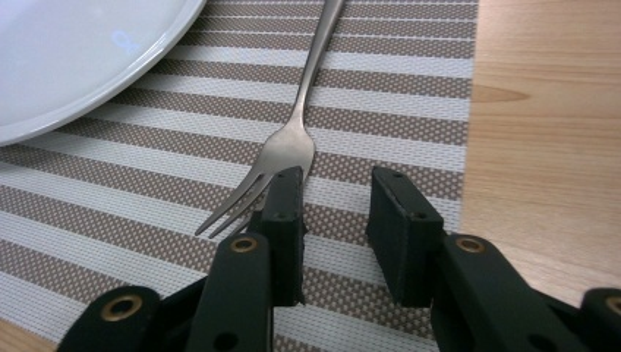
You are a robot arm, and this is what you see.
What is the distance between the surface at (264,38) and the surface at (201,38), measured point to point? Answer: They're about 39 mm apart.
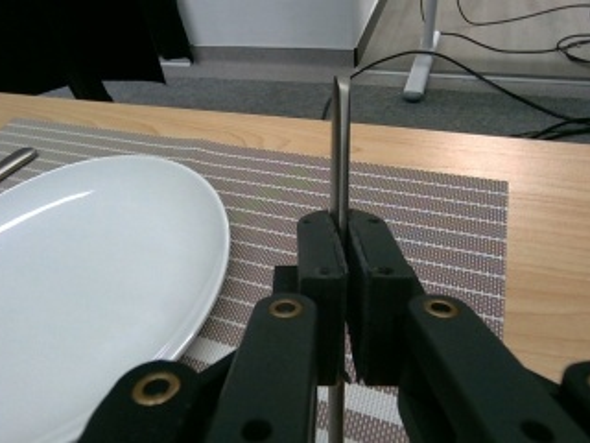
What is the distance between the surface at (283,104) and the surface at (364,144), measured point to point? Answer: They're about 1347 mm apart.
